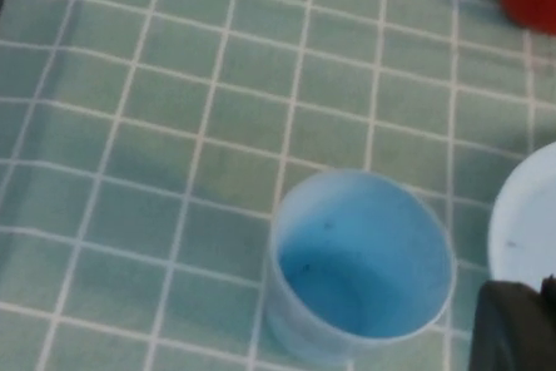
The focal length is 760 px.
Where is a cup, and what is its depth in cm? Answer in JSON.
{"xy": [362, 263], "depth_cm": 38.3}
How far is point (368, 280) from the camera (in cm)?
38.4
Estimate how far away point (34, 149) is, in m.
0.42
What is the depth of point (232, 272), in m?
0.40
